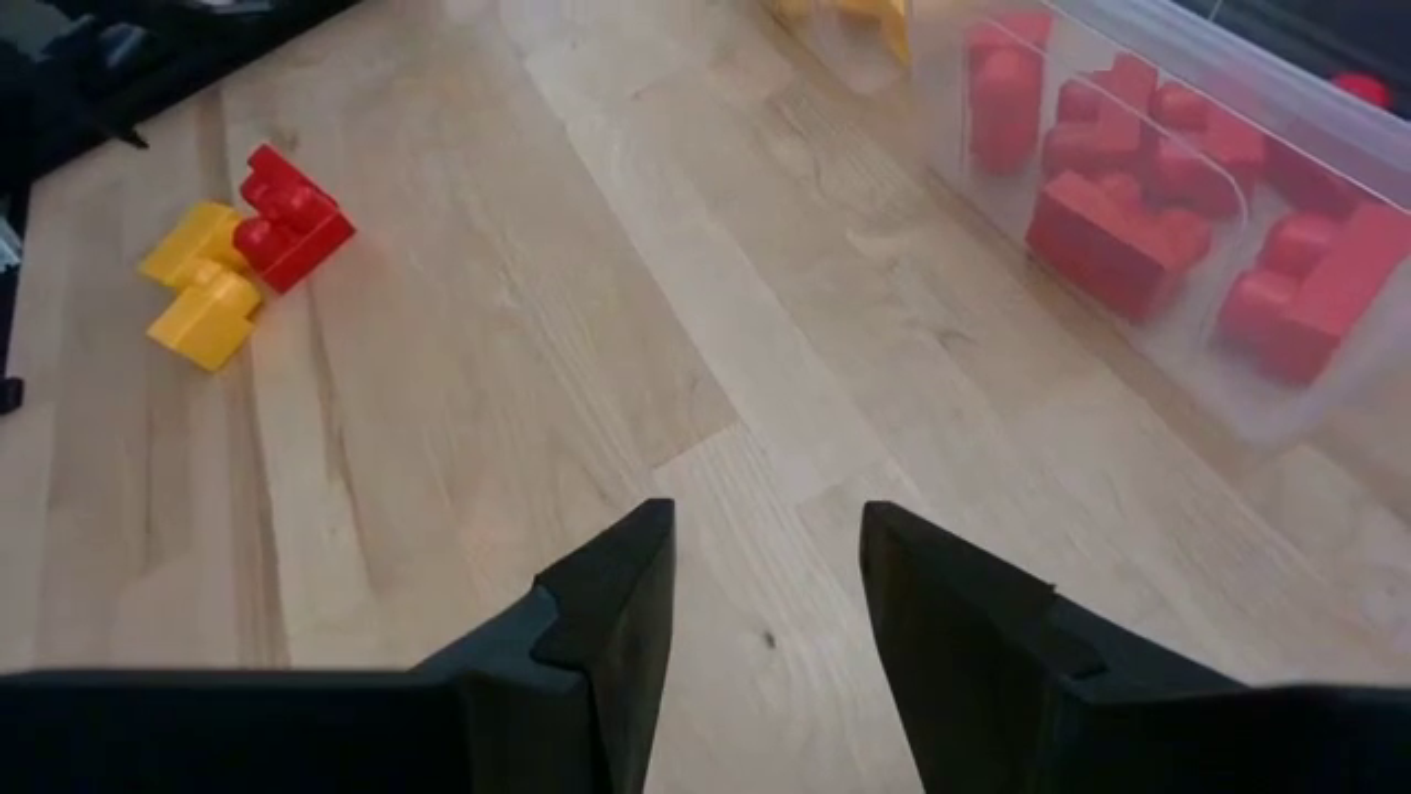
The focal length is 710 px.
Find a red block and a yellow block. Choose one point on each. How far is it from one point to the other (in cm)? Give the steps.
Red block: pixel (296, 232), depth ≈ 44.3 cm
Yellow block: pixel (199, 243), depth ≈ 43.6 cm
Gap across the image ≈ 5.8 cm
Depth gap = 44.3 - 43.6 = 0.7 cm
Total distance = √(gap across the image² + depth gap²) = √(5.8² + 0.7²) = 5.8 cm
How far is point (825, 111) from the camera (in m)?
0.413
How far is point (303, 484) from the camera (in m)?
0.375
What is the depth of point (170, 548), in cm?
37.8
